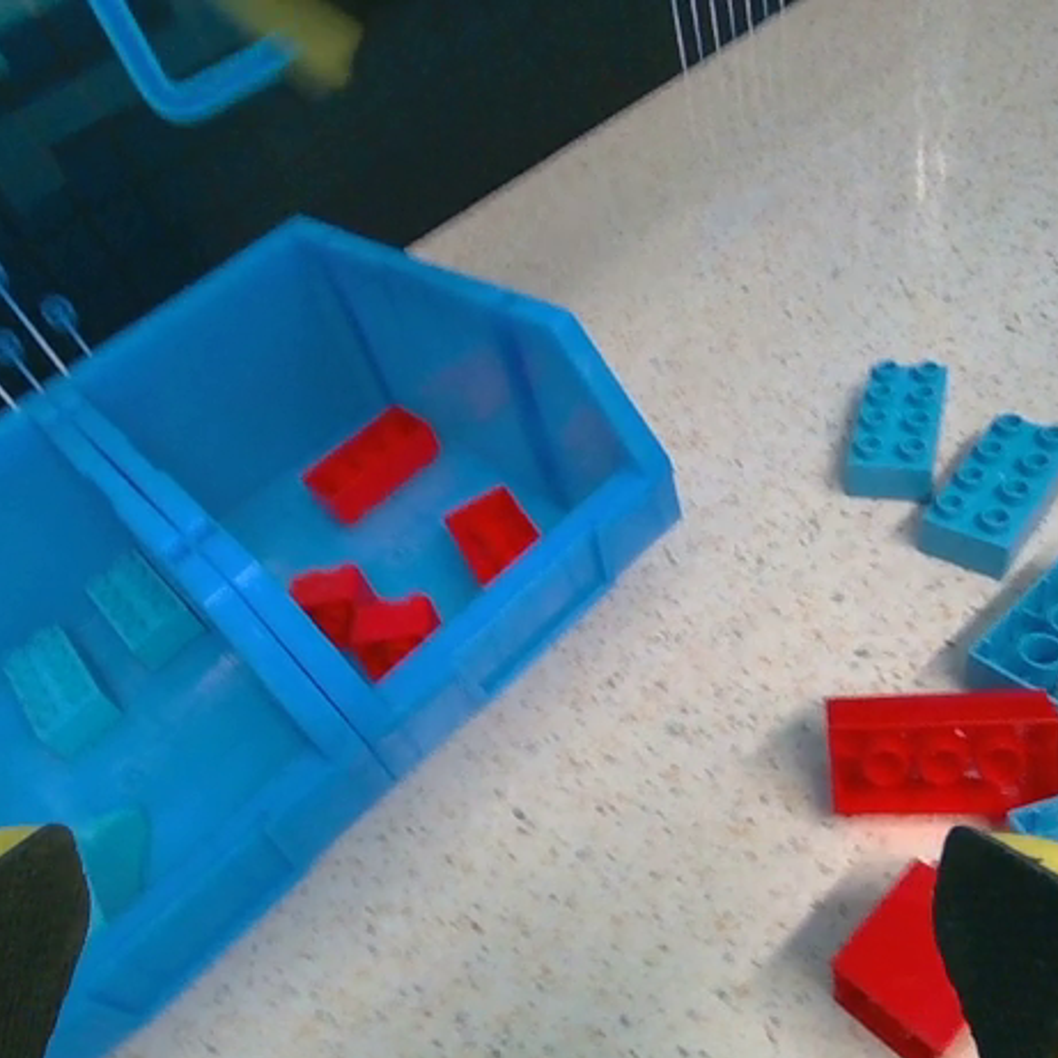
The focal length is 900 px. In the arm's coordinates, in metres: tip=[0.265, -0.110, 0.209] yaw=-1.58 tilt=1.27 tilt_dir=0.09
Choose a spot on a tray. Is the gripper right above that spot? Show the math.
Tray: pixel (531, 620)
Where the gripper would land: below the image
Offset right in the image ≈ -0.041 m
Offset up in the image ≈ 0.173 m
Image right, in the arm's axes = (cos(yaw), sin(yaw)) = (cos(-1.58), sin(-1.58)) = (-0.009, -1.000)
Image up, in the arm's axes = (-sin(yaw), cos(yaw)) = (1.000, -0.009)
Move = offset right × image right + offset up × image up = -0.041 × (-0.009, -1.000) + 0.173 × (1.000, -0.009) = (0.173, 0.039) m
New position = tip + move = (0.265, -0.110) + (0.173, 0.039) = (0.438, -0.071) m
Distance to move = √(0.173² + 0.039²) = 0.177 m
Lined up (within 0.02 m)? 0.177 ≥ 0.02, so no
